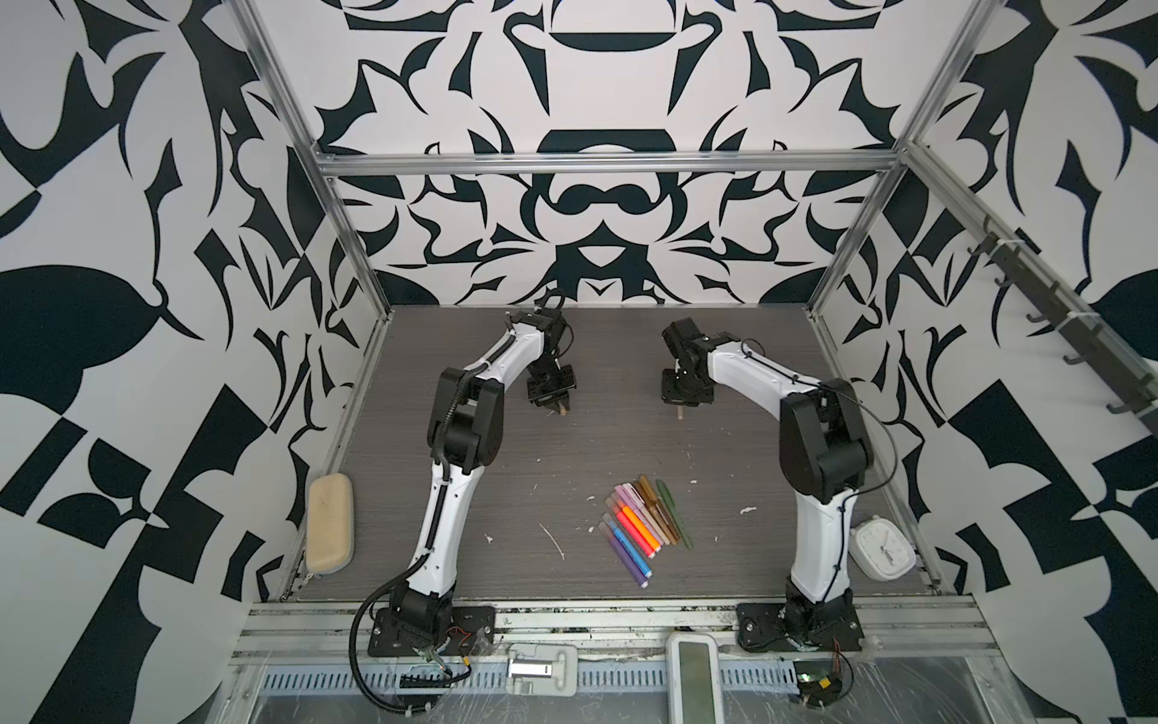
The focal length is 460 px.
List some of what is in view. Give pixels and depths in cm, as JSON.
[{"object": "dark tan pen", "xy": [647, 485], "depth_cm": 90.5}, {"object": "brown pen", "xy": [635, 484], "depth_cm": 90.8}]
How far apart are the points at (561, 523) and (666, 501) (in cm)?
20.8
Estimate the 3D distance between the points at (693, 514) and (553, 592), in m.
0.29
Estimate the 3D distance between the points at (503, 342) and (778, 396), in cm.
41.2
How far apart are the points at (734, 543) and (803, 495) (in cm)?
32.4
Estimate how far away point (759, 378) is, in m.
0.64
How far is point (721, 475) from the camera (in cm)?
93.3
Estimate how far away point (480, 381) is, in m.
0.63
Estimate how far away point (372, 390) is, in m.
1.07
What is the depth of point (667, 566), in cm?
82.0
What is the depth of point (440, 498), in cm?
63.7
